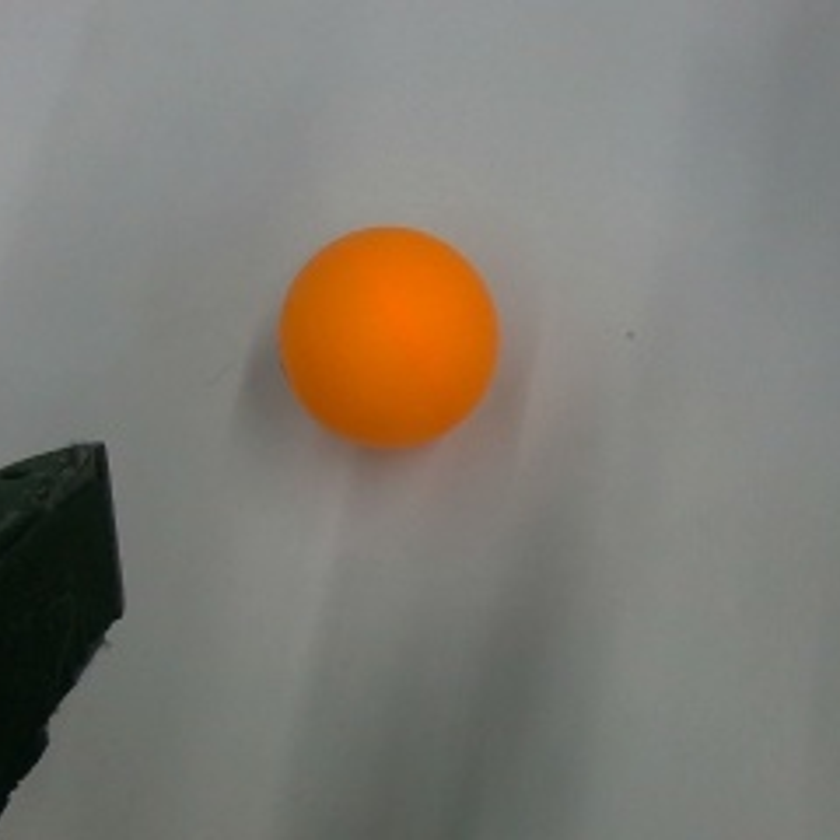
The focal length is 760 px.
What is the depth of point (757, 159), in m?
0.170
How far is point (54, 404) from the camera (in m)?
0.164
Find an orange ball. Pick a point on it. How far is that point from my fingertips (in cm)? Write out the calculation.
Where the fingertips would meet: pixel (485, 470), depth ≈ 11.4 cm
Orange ball: pixel (386, 316), depth ≈ 12.6 cm
Ahead = object depth - fingertip depth = 12.6 - 11.4 = 1.2 cm
Right of the fingertips ≈ -1.5 cm
Down from the fingertips ≈ -2.5 cm
Straight-line distance = √(ahead² + right² + down²) = √(1.2² + (-1.5)² + (-2.5)²) = 3.2 cm
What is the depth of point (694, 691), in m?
0.148
